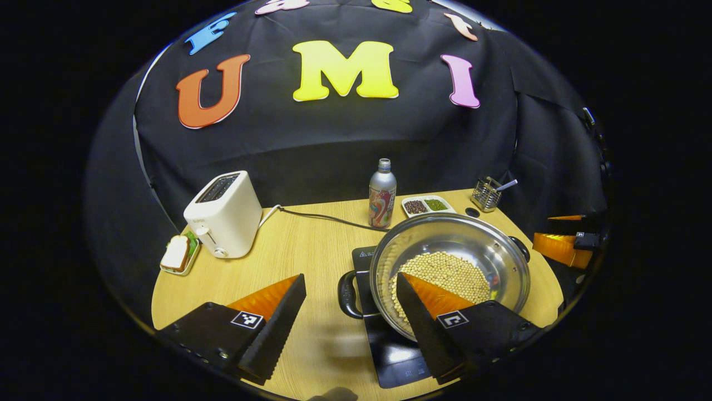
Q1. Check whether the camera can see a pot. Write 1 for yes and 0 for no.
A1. 1

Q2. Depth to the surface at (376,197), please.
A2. 40.1 centimetres

